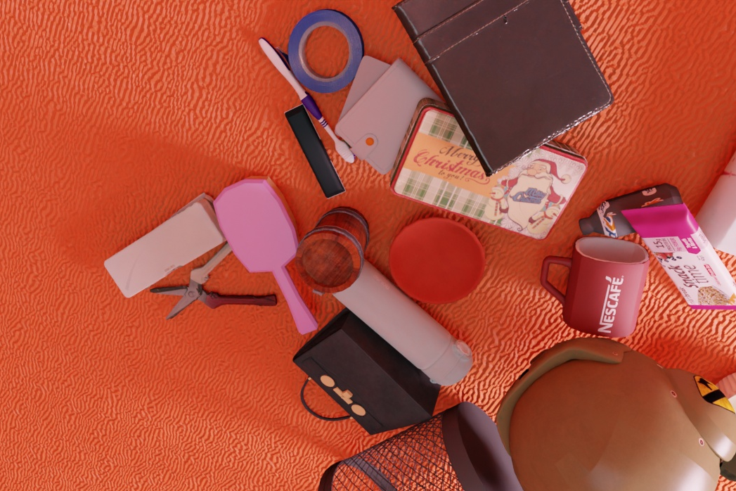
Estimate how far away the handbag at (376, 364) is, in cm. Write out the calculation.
Edges: (318, 331), (420, 423)
True span ≈ 20.0 cm
Span in the image = √((420 − 318)² + (423 − 331)²) = 137 px
Focal length ≈ 650 px
Depth = focal length × true span / span in the image = 650 × 20.0 / 137 = 94.9 cm
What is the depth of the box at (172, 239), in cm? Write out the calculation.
Edges: (114, 282), (215, 215)
True span ≈ 17.0 cm
Span in the image = √((215 − 114)² + (282 − 215)²) = 121 px
Depth = focal length × true span / span in the image = 650 × 17.0 / 121 = 91.3 cm
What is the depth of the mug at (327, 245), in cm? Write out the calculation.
Edges: (336, 207), (335, 293)
True span ≈ 10.9 cm
Span in the image = √((336 − 335)² + (293 − 207)²) = 86 px
Depth = focal length × true span / span in the image = 650 × 10.9 / 86 = 82.4 cm
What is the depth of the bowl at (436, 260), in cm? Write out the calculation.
Edges: (389, 260), (485, 260)
True span ≈ 12.4 cm
Span in the image = 485 − 389 = 96 px
Depth = focal length × true span / span in the image = 650 × 12.4 / 96 = 84.0 cm
